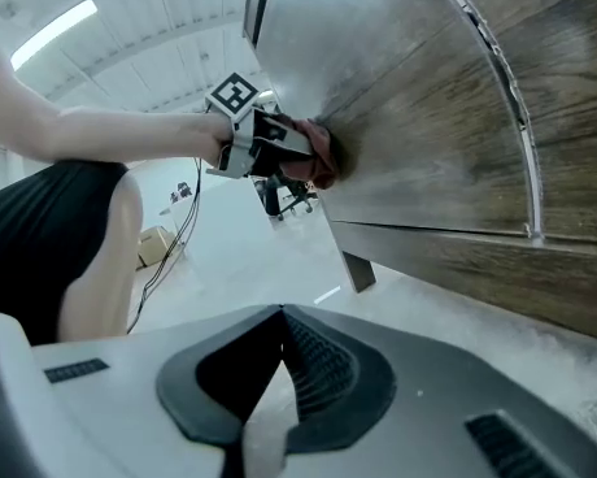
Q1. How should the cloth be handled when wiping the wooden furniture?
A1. Grip it firmly in a bunch and press it lightly against the surface while moving it in smooth strokes.

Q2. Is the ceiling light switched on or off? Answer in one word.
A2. On

Q3. Camera distance of the cloth @ 325,152, in centimeters? Just the number.
A3. 28.1

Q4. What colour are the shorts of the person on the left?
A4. The person's shorts are black.

